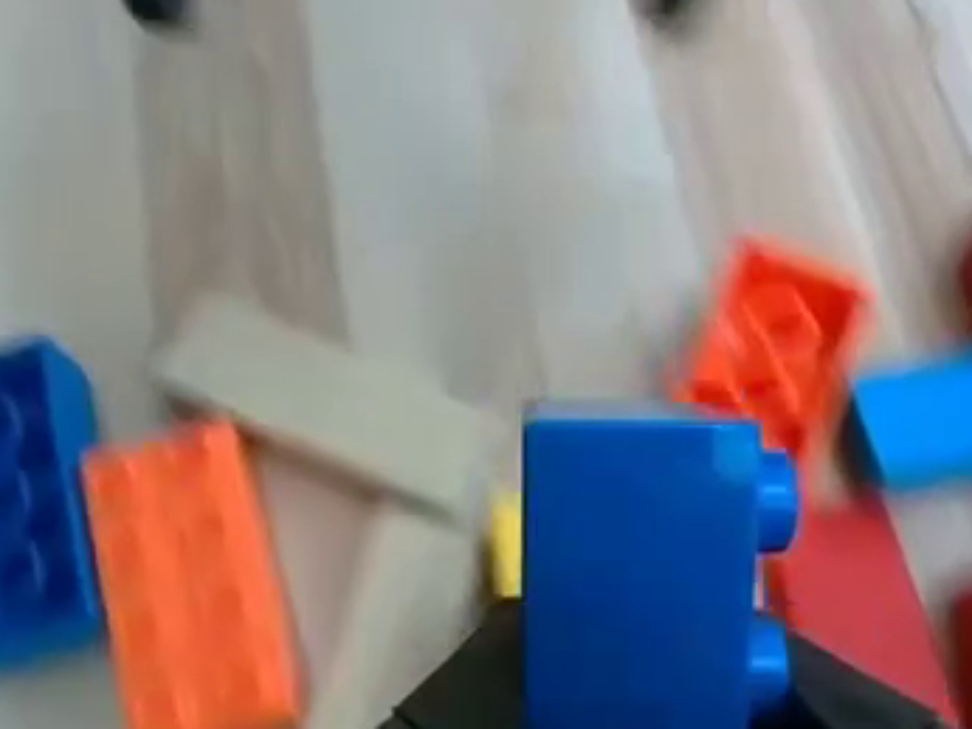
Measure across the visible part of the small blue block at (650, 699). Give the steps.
Physical size ≈ 1.9 cm
Edges: (525, 699), (750, 699)
Size in pixels = 750 - 525 = 225 px
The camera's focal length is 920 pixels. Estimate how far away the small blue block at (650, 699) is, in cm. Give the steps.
Distance from the camera = focal length × physical size / size in pixels = 920 × 1.9 / 225 = 7.8 cm
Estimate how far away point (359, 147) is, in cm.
23.2
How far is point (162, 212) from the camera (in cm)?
22.6
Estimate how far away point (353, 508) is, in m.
0.20
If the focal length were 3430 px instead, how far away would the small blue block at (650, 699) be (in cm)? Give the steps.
Distance from the camera = focal length × physical size / size in pixels = 3430 × 1.9 / 225 = 29.0 cm
